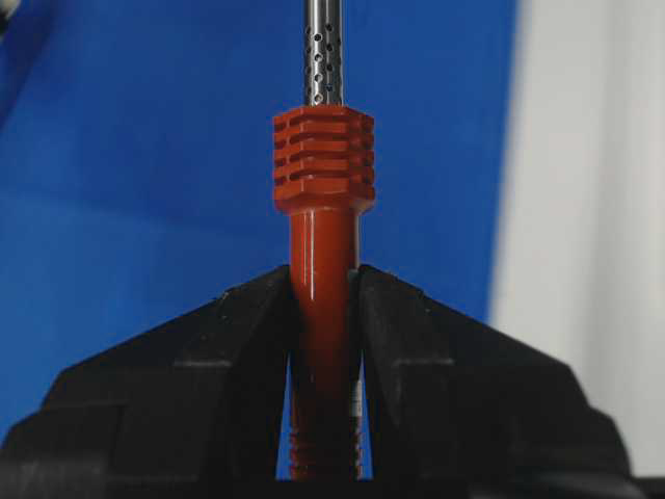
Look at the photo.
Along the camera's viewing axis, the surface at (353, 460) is 15.2 cm out.
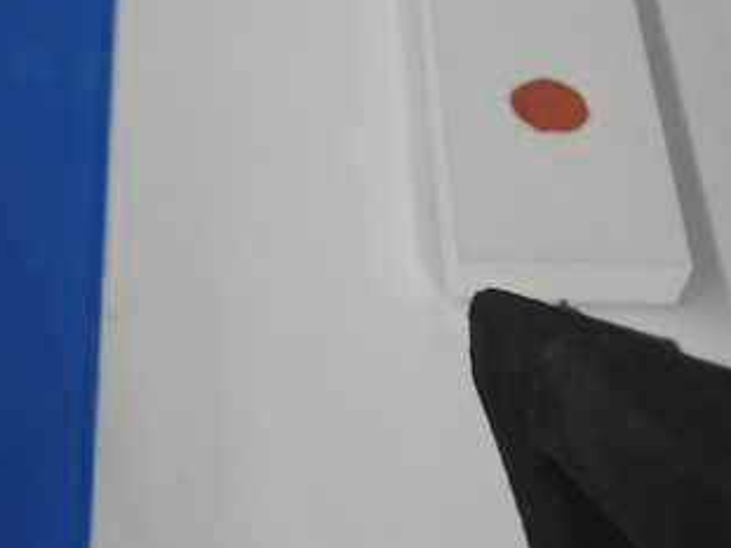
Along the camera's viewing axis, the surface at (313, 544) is 32.5 cm out.
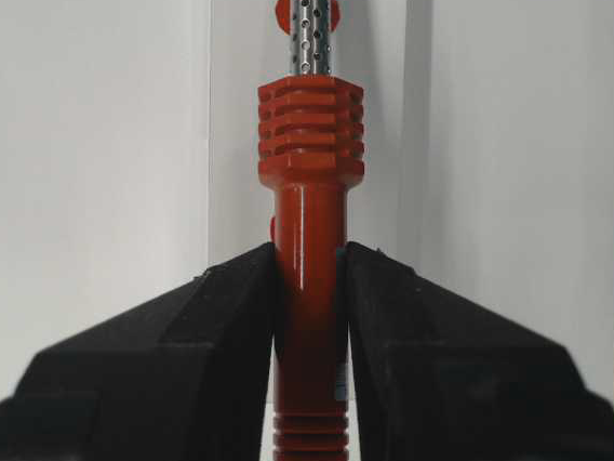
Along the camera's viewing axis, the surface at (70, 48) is 20.4 cm out.
